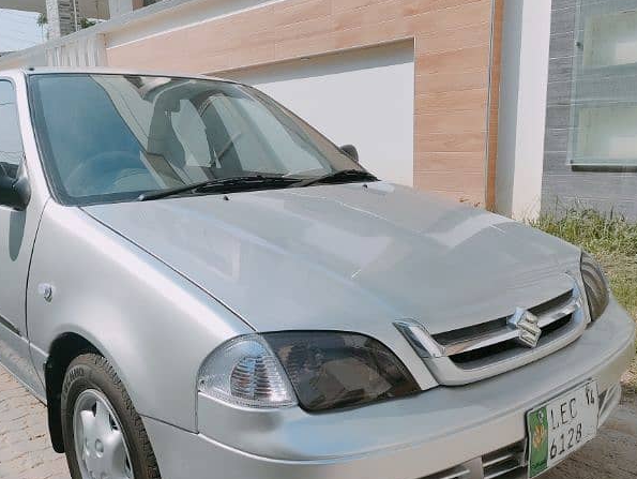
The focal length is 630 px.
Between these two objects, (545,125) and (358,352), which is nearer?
(358,352)

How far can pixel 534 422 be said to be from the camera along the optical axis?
1742 mm

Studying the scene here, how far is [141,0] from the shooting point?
14.2 metres

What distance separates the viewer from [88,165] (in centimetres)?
242

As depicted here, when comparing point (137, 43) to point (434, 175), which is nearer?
point (434, 175)

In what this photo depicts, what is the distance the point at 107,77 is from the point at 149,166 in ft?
2.35

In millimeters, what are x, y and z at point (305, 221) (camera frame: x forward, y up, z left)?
(2216, 63, 46)

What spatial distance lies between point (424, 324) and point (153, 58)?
11.1m

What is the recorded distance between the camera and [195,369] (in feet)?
5.13

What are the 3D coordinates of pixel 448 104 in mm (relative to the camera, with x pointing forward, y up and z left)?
(7002, 1457, -1399)

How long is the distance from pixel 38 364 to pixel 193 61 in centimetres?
918

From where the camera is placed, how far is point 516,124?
6628 mm

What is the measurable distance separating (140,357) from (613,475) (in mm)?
2048

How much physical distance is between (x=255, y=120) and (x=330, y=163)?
454 millimetres

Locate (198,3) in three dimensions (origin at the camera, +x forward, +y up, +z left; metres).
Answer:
(10.38, 3.82, 1.95)

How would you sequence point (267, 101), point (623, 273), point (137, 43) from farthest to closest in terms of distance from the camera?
point (137, 43) → point (623, 273) → point (267, 101)

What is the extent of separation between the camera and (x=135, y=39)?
12.1 m

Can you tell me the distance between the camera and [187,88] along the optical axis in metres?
3.22

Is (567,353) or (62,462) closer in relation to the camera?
(567,353)

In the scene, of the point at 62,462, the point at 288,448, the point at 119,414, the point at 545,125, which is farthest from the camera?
the point at 545,125

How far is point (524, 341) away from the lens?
185 cm

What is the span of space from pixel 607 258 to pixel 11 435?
4732 mm

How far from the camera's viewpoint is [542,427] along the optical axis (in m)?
1.77
